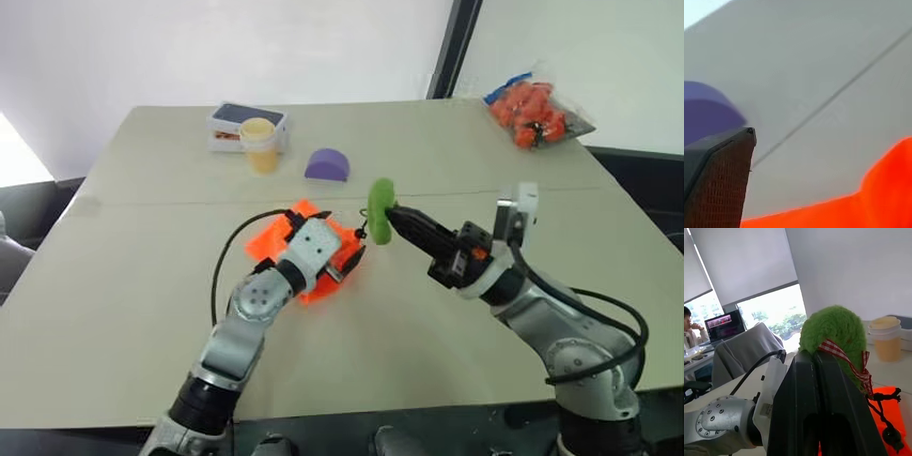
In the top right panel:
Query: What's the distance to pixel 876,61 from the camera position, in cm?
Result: 32.0 centimetres
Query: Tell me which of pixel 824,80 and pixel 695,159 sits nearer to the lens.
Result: Pixel 695,159
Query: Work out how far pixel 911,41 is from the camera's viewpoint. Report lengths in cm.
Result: 32.3 centimetres
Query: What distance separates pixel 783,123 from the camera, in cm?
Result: 30.6 centimetres
